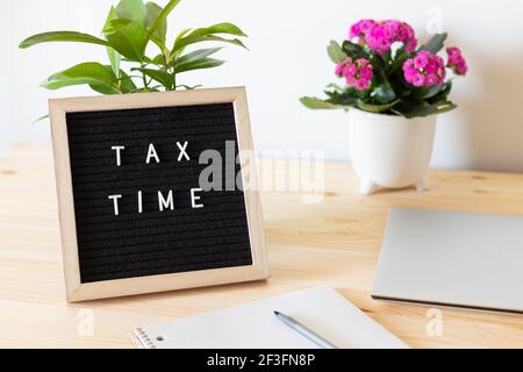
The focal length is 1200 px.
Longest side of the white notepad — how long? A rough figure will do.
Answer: Estimated 0.3 metres.
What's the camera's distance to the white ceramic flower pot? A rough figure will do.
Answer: Depth: 1.8 metres.
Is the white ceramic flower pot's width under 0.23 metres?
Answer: Yes.
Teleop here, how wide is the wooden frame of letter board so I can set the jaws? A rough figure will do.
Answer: I'd say 0.3 metres.
